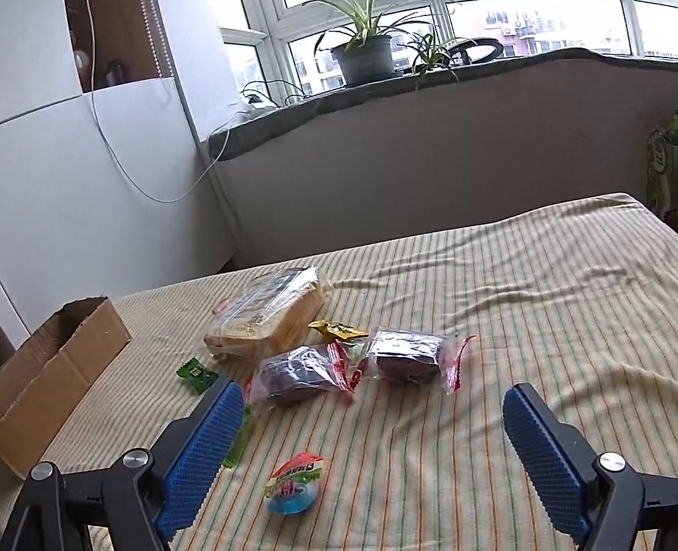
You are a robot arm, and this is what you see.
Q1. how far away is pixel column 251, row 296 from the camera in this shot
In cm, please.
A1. 33.4 centimetres from the camera.

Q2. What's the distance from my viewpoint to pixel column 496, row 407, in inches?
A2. It's roughly 7.5 inches from the lens.

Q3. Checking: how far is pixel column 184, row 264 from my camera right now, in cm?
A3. Roughly 79.3 centimetres.

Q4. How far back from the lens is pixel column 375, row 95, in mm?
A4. The depth is 714 millimetres.

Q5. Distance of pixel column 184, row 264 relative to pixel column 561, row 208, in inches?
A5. Approximately 29.6 inches.

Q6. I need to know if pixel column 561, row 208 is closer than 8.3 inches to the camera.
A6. No

